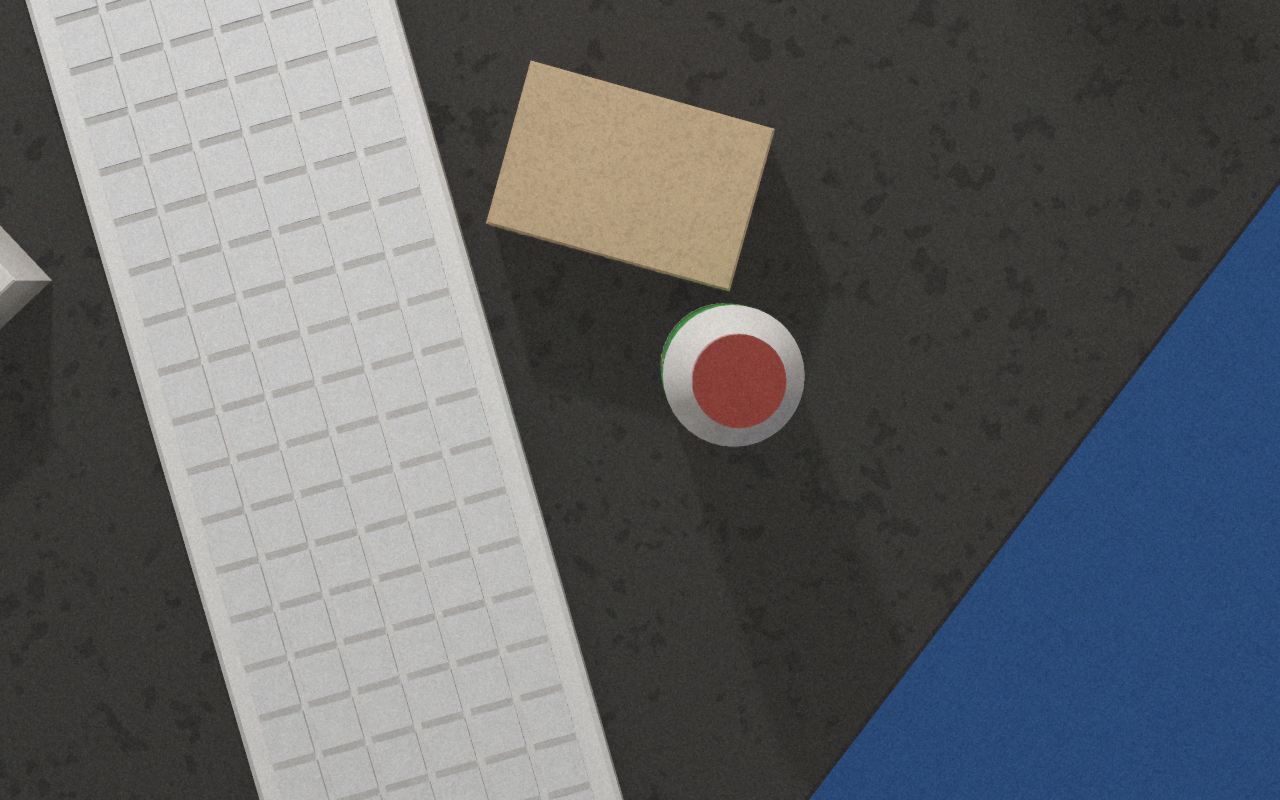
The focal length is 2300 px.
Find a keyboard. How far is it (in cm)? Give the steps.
Position in the image: (325, 398)
Edges: (157, 447), (495, 351)
Size in the image = √((495 − 157)² + (447 − 351)²) = 351 px
Real size ≈ 13.0 cm
Depth = focal length × real size / size in the image = 2300 × 13.0 / 351 = 85.2 cm
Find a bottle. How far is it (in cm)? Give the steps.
Position in the image: (732, 374)
Edges: (713, 304), (753, 443)
Size in the image = √((753 − 713)² + (443 − 304)²) = 145 px
Real size ≈ 4.8 cm
Depth = focal length × real size / size in the image = 2300 × 4.8 / 145 = 76.1 cm
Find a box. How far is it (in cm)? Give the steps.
Position in the image: (630, 176)
Edges: (508, 142), (751, 210)
Size in the image = √((751 − 508)² + (210 − 142)²) = 252 px
Real size ≈ 8.9 cm
Depth = focal length × real size / size in the image = 2300 × 8.9 / 252 = 81.2 cm
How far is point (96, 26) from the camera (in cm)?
83.6
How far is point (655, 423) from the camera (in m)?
0.86
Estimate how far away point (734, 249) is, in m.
0.81
